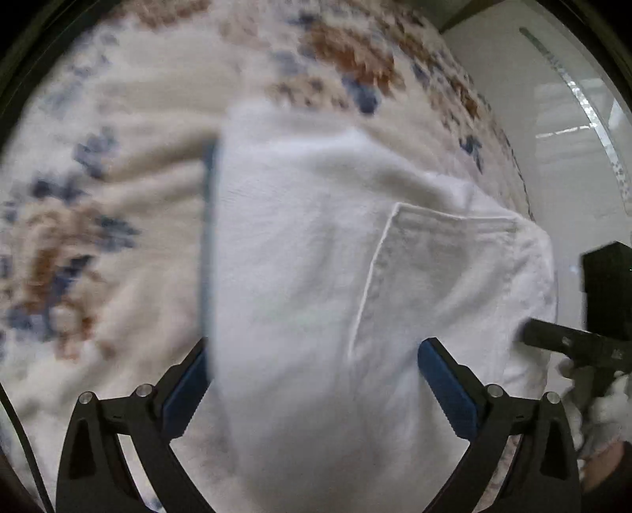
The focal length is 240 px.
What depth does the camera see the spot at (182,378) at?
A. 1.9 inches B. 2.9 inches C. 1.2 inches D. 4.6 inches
B
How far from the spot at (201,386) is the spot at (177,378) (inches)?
0.6 inches
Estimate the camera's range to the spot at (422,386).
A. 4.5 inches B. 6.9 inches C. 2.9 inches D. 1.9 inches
A
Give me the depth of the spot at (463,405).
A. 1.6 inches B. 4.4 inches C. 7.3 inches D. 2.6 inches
D
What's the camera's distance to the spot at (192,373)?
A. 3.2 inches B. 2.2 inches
A
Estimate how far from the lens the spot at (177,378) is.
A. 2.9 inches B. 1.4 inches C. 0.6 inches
A
